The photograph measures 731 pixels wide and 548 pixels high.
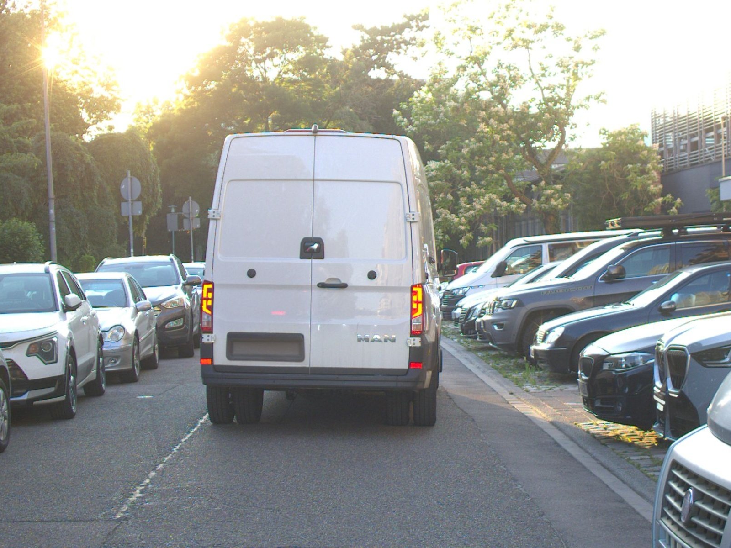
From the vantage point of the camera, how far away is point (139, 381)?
19839 mm

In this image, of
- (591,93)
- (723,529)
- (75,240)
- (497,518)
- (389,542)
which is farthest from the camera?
(591,93)

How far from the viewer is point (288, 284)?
13.0 m

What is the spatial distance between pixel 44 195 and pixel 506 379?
89.8 feet

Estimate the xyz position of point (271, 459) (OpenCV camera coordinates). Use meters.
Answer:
(-0.71, 1.39, 11.84)

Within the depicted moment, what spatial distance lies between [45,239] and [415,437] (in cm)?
2702

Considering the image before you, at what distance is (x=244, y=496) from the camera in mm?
9962

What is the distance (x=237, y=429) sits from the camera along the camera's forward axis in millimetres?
13890

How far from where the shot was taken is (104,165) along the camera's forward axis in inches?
1858

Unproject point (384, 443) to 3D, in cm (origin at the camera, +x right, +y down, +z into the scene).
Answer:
(16, 138, 1287)

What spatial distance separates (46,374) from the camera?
14421mm

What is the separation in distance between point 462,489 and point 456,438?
298cm

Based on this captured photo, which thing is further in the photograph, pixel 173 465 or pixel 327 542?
pixel 173 465

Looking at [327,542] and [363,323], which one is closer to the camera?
[327,542]

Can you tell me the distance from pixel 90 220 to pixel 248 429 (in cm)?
3310

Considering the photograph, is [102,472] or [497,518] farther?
[102,472]

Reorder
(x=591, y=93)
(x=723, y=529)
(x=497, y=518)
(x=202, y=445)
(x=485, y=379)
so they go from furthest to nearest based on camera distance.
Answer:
(x=591, y=93)
(x=485, y=379)
(x=202, y=445)
(x=497, y=518)
(x=723, y=529)

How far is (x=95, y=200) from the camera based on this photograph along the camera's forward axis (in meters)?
46.9

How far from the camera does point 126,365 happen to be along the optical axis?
1953 cm

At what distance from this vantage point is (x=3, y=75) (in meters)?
55.9

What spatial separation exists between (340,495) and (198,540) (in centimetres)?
169

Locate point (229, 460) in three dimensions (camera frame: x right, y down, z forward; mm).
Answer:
(-1025, 1391, 11788)

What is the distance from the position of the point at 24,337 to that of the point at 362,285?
3498 millimetres
